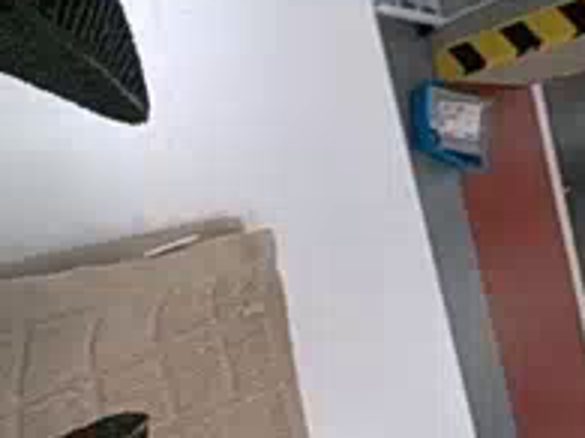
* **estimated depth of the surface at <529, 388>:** 223.5 centimeters
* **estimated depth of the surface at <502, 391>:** 207.6 centimeters
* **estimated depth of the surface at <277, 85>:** 36.4 centimeters
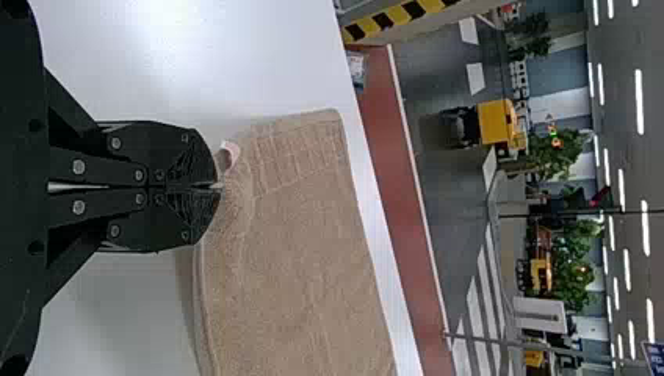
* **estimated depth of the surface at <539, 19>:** 1180.4 centimeters
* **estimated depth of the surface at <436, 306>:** 330.5 centimeters
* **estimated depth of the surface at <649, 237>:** 665.3 centimeters
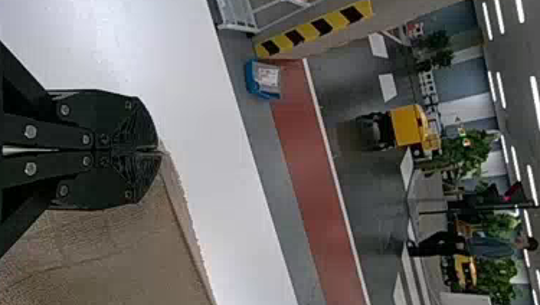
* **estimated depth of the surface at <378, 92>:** 582.7 centimeters
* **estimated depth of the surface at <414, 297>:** 505.1 centimeters
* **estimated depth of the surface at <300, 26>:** 194.9 centimeters
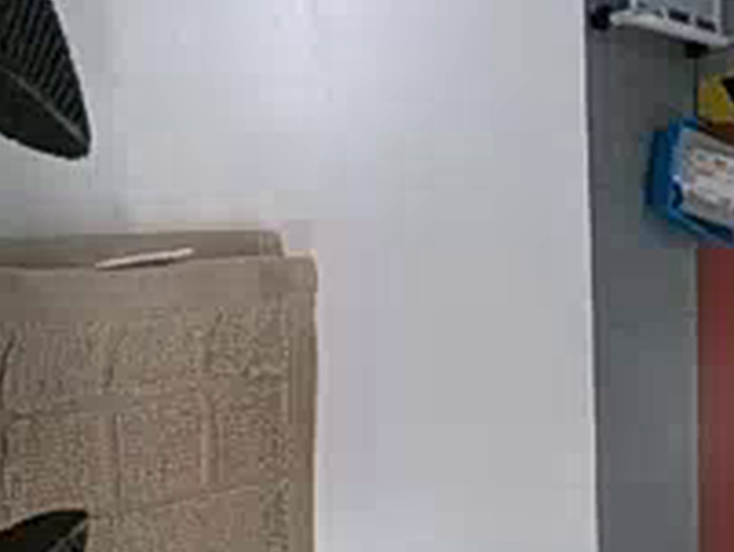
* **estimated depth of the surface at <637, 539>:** 180.3 centimeters
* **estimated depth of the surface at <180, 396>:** 23.3 centimeters
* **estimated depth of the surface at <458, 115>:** 32.5 centimeters
